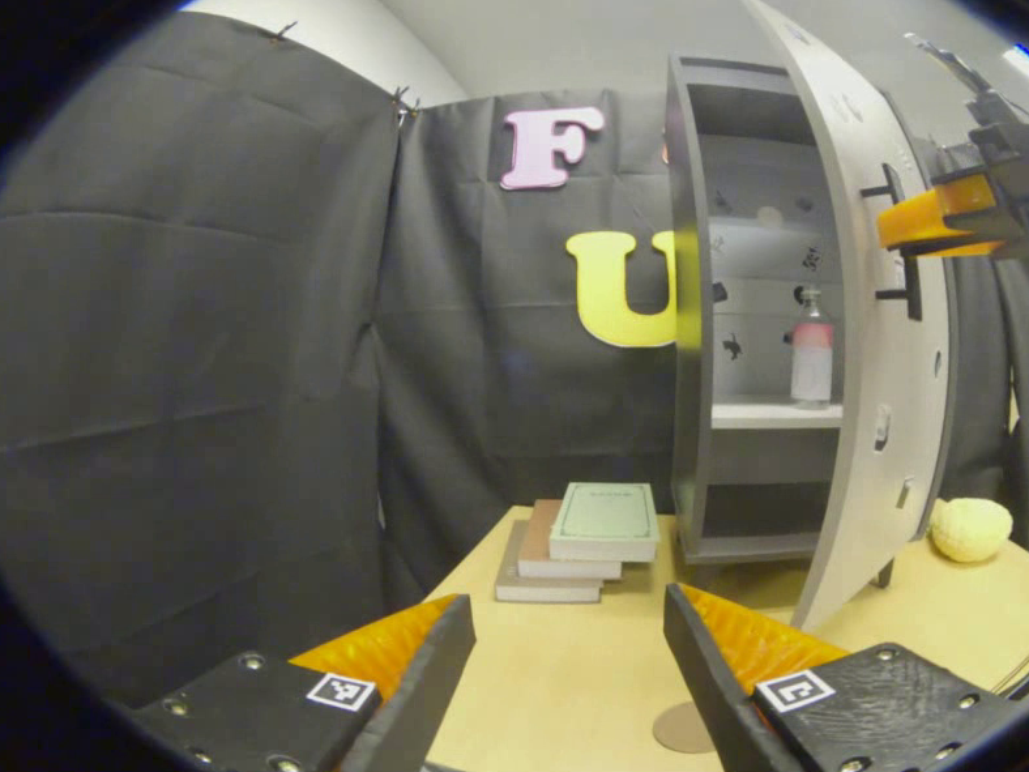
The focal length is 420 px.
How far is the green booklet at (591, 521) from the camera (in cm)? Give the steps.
Physical size ≈ 17.8 cm
Endpoints: (555, 521), (657, 523)
Size in pixels = sqrt((657 - 555)^2 + (523 - 521)^2) = 102 px
Depth = focal length * physical size / size in pixels = 420 * 17.8 / 102 = 73.3 cm
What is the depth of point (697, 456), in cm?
51.8
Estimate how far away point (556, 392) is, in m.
0.990
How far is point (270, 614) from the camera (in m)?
0.592
